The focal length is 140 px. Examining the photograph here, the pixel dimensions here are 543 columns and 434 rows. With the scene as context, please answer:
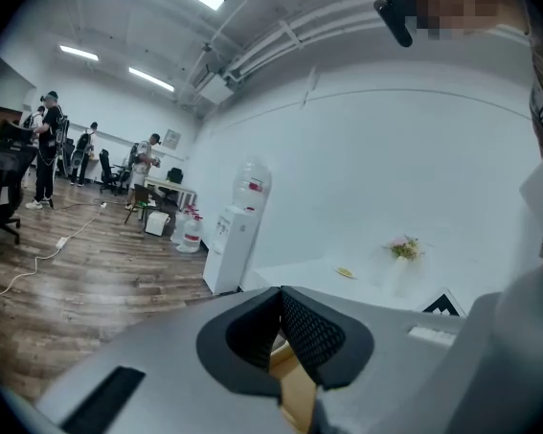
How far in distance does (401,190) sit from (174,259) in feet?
7.420

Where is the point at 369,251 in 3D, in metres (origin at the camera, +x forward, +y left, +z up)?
(0.742, -0.573, -0.208)

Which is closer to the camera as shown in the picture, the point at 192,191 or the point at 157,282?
the point at 157,282

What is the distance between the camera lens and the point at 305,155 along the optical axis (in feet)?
3.829

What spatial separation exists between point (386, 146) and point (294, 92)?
1334 mm

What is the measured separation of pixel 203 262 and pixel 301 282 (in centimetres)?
168.2

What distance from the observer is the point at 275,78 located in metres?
1.767

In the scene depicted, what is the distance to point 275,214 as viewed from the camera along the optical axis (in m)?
1.294

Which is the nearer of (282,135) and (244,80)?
(282,135)

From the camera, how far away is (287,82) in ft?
4.995

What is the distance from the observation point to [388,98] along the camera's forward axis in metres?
0.700

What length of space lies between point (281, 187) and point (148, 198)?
2222mm

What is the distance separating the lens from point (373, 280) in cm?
69.0

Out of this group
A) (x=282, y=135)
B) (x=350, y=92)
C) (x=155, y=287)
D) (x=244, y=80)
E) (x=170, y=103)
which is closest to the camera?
(x=350, y=92)

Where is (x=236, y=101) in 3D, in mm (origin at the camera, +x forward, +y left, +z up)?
(2588, 796, 2496)

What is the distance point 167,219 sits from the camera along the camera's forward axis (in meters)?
2.104

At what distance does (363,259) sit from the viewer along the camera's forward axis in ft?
2.483

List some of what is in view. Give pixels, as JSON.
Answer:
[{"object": "water dispenser", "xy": [238, 224]}, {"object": "yellow wall", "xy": [297, 387]}]
